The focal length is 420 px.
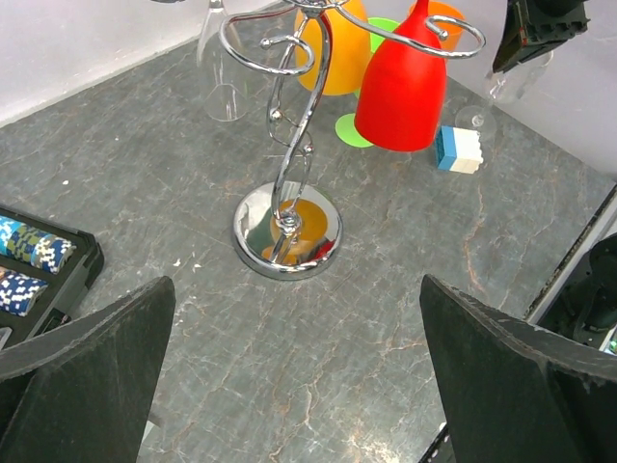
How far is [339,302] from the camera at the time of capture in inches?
20.08

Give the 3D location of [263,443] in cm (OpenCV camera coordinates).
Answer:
(-4.5, 21.4, 41.9)

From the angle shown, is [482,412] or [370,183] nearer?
[482,412]

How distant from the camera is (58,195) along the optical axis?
21.52 inches

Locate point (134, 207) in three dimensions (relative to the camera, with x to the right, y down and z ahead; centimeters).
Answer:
(-23.1, -3.1, 54.9)

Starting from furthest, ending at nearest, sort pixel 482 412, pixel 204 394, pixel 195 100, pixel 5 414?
pixel 195 100 > pixel 204 394 > pixel 482 412 > pixel 5 414

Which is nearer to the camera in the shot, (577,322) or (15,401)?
(15,401)

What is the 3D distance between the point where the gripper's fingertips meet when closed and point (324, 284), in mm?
375

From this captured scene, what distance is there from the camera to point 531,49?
47.9 cm

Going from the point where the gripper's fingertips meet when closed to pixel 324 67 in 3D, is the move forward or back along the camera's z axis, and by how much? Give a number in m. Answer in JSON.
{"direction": "forward", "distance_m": 0.217}

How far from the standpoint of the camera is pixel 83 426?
3.32 inches

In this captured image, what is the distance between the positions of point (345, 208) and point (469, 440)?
48.9 centimetres

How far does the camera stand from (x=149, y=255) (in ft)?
1.692

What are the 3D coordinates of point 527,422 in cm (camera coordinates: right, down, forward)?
(4.2, 3.7, 7.9)

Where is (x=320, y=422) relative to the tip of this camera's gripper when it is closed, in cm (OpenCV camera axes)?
(1.6, 18.1, 28.7)

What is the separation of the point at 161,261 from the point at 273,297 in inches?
5.73

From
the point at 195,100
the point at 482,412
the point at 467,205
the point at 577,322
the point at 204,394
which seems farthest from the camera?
the point at 195,100

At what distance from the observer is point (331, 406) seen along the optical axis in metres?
0.445

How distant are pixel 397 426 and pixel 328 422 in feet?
0.245

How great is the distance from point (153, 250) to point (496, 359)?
48.8 cm

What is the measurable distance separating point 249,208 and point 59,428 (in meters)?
0.476

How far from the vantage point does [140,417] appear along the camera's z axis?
114 millimetres

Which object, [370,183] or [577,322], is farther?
[370,183]

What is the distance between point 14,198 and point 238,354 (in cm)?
36.3

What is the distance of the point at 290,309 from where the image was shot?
499 millimetres

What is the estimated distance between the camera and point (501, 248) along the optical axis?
580 millimetres

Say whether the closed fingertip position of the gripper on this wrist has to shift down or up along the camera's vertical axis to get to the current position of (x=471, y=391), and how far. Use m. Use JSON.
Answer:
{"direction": "down", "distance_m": 0.021}
